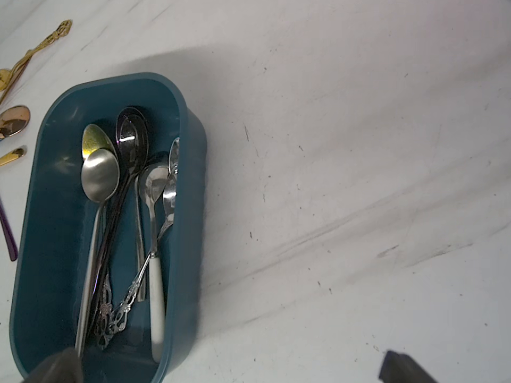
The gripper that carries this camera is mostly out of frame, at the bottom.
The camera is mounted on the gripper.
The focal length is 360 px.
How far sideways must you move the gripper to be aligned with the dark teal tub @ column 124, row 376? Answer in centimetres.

left by 8.9 cm

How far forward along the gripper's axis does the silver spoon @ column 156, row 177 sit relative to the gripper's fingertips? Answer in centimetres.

24.2 cm

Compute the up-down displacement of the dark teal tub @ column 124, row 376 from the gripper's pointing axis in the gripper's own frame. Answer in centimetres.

down by 19.0 cm

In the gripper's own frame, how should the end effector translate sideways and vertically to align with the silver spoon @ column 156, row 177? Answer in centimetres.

left by 7.2 cm, then down by 7.2 cm

